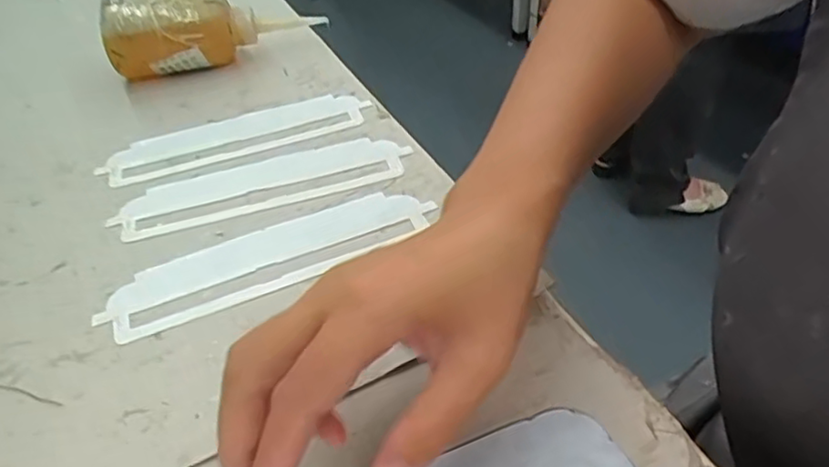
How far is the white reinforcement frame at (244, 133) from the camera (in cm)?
47.6
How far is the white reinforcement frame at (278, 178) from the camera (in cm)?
43.1
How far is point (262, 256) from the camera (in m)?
0.372
